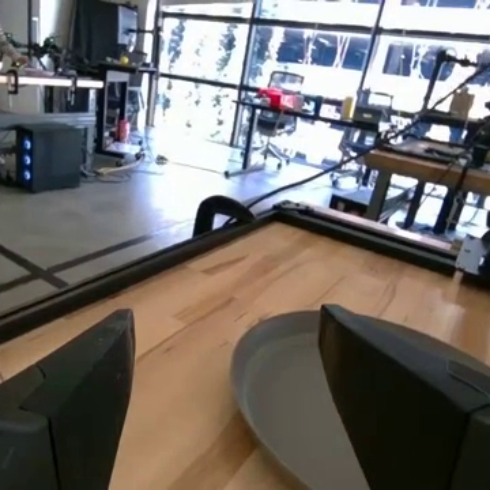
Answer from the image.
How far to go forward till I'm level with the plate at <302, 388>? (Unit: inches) Roughly 8.8 in
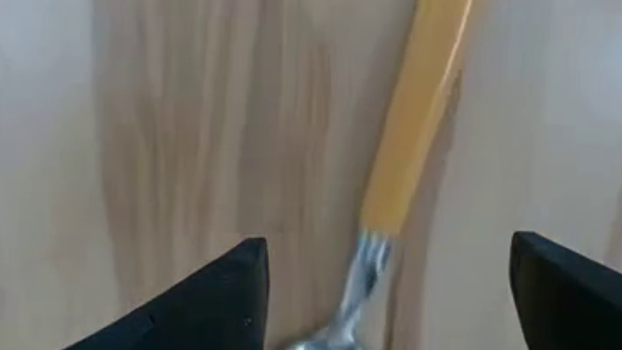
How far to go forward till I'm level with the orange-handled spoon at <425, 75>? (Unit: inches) Roughly 2.8 in
